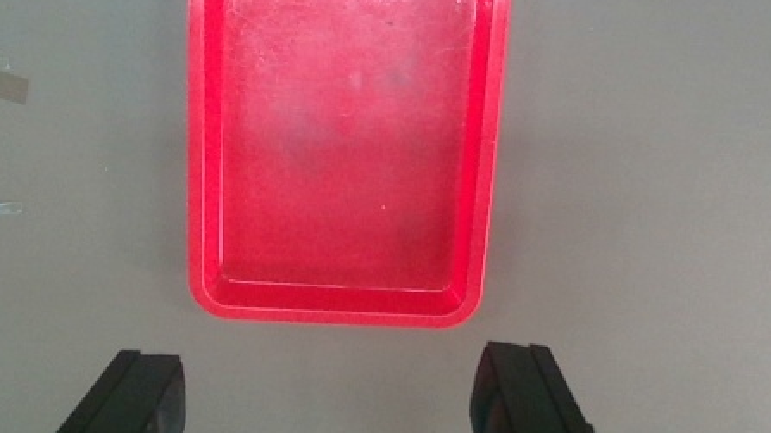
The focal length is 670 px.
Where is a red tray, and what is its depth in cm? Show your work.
Position in the image: (347, 130)
Edge pixels: (189, 126), (497, 143)
Size in pixels = √((497 - 189)² + (143 - 126)²) = 308 px
Physical size ≈ 26.5 cm
Distance = focal length × physical size / size in pixels = 670 × 26.5 / 308 = 57.6 cm
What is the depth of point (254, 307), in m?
0.598
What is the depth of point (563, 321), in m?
0.642
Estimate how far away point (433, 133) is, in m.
0.600
